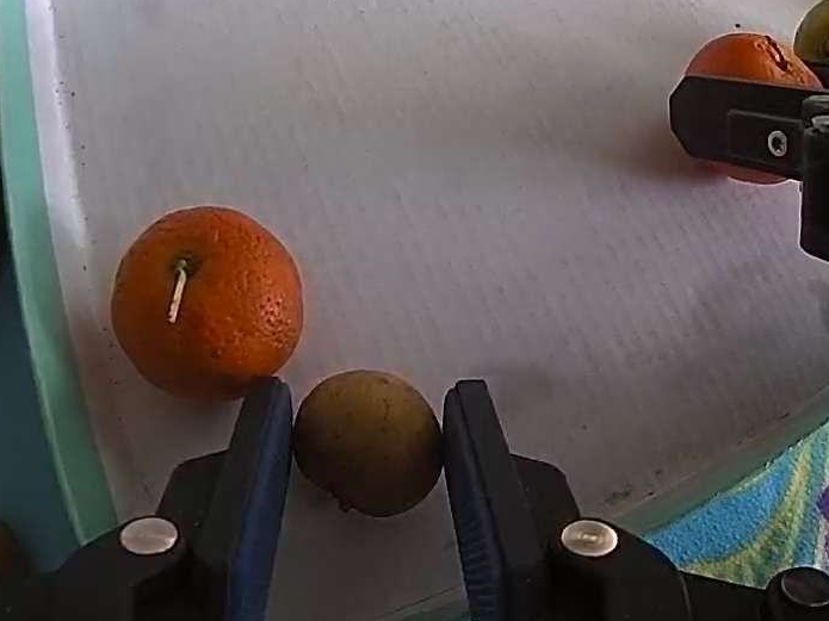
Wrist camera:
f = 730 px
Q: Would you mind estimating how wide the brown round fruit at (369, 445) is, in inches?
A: 1.0 in or so.
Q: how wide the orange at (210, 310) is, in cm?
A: About 3.4 cm, judging by the image.
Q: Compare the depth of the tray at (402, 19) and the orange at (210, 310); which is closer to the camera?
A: That would be the orange.
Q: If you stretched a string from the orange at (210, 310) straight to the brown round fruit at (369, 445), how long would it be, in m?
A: It comes to 0.034 m.
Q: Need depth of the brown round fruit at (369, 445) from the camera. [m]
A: Estimated at 0.115 m.
